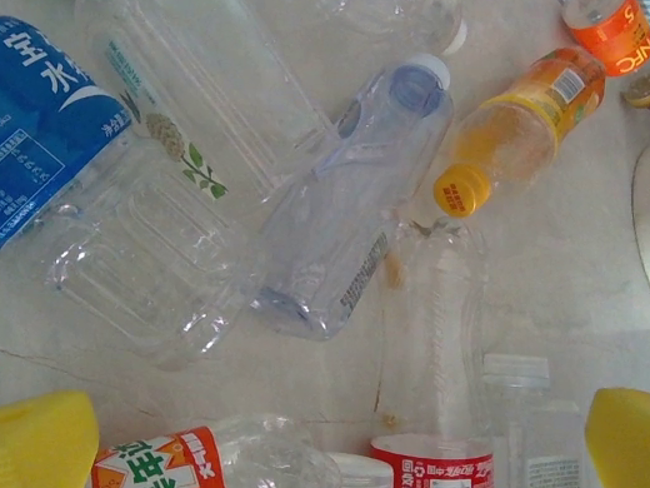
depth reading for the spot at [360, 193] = 22.7 cm
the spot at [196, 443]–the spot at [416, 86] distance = 21.4 cm
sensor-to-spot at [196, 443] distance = 17.7 cm
